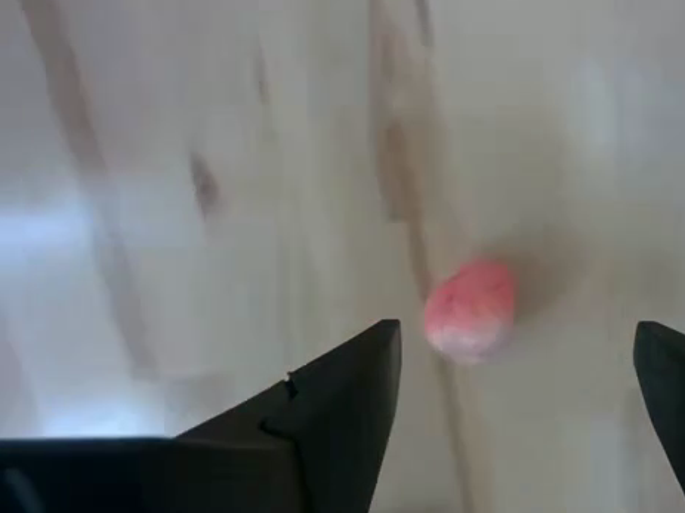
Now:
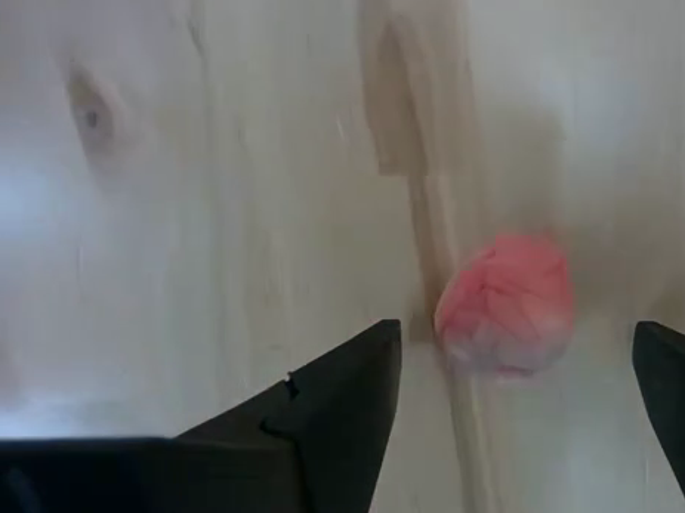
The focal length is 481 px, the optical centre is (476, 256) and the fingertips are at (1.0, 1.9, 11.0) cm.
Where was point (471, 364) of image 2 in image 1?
[444, 351]
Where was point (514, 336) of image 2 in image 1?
[470, 331]
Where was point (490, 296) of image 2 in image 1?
[455, 304]
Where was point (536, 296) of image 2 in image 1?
[484, 304]
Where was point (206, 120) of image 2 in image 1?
[276, 188]
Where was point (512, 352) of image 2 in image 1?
[469, 343]
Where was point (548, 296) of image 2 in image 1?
[492, 304]
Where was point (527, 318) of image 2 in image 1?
[479, 319]
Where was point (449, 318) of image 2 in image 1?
[429, 320]
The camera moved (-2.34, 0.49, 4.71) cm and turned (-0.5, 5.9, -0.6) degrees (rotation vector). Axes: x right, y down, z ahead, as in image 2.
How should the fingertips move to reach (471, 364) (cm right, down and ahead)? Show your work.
Match in image 1: (444, 351)
Lens distortion: small
Corrected for the turn = (444, 351) rotated by (0.5, -5.9, 0.6) degrees = (393, 347)
Shift in x = 393 − 471 = -78 px
Pixels from centre = 393 − 476 = -83 px
Depth = (focal length × move right − pixels from centre × move ahead) ÷ shift = (481 × (-2.34) − (-83) × 4.71) ÷ (-78) = (-1125.54 − (-390.93)) ÷ (-78) = -734.61 ÷ (-78) = 9.4 cm
Right of the camera = (x − centre x) × depth ÷ focal length = (471 − 476) × 9.4 ÷ 481 = -0.1 cm
Down from the camera = (y − centre y) × depth ÷ focal length = (364 − 256) × 9.4 ÷ 481 = 2.1 cm
From the fingertips = (right, down, depth) − fingertips = (-0.1, 2.1, 9.4) − (1.0, 1.9, 11.0) = (-1.1, 0.2, -1.6) cm
Between the fingers? yes
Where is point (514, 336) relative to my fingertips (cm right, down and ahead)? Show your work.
Match in image 1: (470, 331)
Lens distortion: small
Corrected for the turn = (470, 331) rotated by (0.5, -5.9, 0.6) degrees = (419, 327)
Shift in x = 419 − 514 = -95 px
Pixels from centre = 419 − 476 = -57 px
Depth = (focal length × move right − pixels from centre × move ahead) ÷ shift = (481 × (-2.34) − (-57) × 4.71) ÷ (-95) = (-1125.54 − (-268.47)) ÷ (-95) = -857.07 ÷ (-95) = 9.0 cm
Right of the camera = (x − centre x) × depth ÷ focal length = (514 − 476) × 9.0 ÷ 481 = 0.7 cm
Down from the camera = (y − centre y) × depth ÷ focal length = (336 − 256) × 9.0 ÷ 481 = 1.5 cm
From the fingertips = (right, down, depth) − fingertips = (0.7, 1.5, 9.0) − (1.0, 1.9, 11.0) = (-0.3, -0.4, -2.0) cm
Between the fingers? maybe
